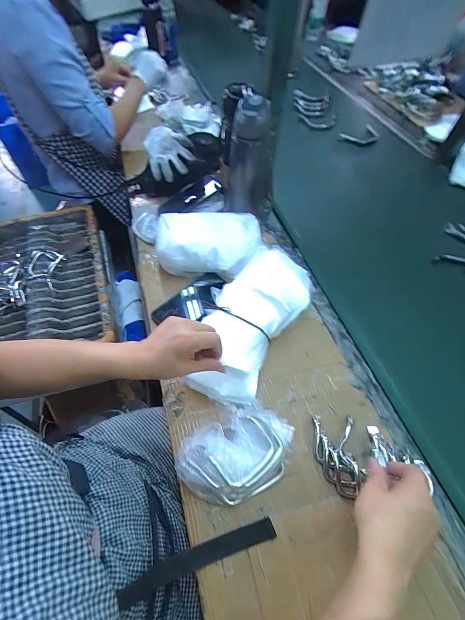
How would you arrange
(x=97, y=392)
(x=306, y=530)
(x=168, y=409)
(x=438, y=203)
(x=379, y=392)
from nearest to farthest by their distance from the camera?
(x=306, y=530) < (x=168, y=409) < (x=379, y=392) < (x=438, y=203) < (x=97, y=392)

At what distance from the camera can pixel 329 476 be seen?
1.281 feet

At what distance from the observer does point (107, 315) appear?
64.6 centimetres

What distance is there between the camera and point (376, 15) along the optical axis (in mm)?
588

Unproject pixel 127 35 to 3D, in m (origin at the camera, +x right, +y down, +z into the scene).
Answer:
(-0.457, -1.122, 1.279)

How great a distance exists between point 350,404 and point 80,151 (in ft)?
3.359

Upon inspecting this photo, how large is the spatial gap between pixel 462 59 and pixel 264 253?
1.083m

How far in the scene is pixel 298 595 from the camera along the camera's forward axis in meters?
0.302

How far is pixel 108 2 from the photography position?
155.6cm

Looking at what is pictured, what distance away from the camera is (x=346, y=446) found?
42.2cm

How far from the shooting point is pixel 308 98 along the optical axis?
110.9 centimetres

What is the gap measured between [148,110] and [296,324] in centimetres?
102.3

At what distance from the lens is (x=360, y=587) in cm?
23.8

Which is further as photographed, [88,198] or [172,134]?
[88,198]

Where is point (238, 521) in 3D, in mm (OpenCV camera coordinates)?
(7, 292, 347)

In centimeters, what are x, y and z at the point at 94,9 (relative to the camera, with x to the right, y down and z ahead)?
(-74.7, -155.0, 161.1)

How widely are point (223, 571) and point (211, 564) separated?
17 millimetres

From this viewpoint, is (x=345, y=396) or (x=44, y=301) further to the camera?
(x=44, y=301)

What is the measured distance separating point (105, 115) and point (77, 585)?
39.23 inches

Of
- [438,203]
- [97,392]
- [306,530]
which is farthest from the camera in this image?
[97,392]

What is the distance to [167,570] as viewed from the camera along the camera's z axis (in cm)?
29.3

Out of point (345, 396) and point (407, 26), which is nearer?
point (345, 396)

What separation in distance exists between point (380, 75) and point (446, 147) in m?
0.506
